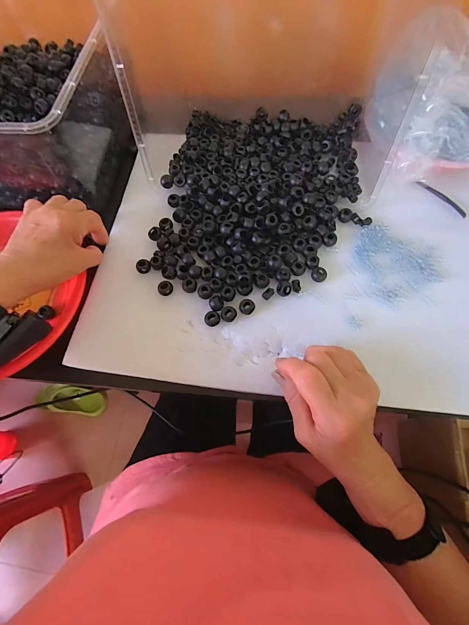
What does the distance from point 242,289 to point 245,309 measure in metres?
0.03

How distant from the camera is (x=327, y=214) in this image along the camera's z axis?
1.221 ft

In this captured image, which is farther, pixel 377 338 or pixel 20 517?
pixel 20 517

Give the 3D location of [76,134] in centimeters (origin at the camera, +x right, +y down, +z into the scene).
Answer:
(-20.7, -23.3, 39.0)

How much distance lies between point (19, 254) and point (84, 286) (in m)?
0.08

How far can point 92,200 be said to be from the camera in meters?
0.40

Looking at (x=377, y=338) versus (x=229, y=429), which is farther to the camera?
(x=229, y=429)

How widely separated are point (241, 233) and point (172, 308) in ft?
0.39

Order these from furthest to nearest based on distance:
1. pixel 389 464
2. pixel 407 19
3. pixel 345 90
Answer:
pixel 345 90
pixel 407 19
pixel 389 464

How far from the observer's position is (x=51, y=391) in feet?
3.27

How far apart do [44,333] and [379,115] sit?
470mm

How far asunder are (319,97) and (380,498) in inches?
18.88

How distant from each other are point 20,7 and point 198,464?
3.257ft

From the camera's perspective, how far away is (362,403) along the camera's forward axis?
245mm

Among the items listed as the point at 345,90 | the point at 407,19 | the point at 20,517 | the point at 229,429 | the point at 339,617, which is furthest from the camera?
the point at 20,517

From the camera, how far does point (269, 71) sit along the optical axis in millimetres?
396

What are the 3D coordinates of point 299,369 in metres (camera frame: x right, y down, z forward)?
(0.057, 0.050, 0.259)

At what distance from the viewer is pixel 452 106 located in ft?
1.03

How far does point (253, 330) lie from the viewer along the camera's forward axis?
337 mm

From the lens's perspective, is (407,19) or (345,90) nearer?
(407,19)

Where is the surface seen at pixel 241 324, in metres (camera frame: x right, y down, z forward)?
(0.008, 0.014, 0.339)

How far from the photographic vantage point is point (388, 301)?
1.096 feet

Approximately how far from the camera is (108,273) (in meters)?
0.37
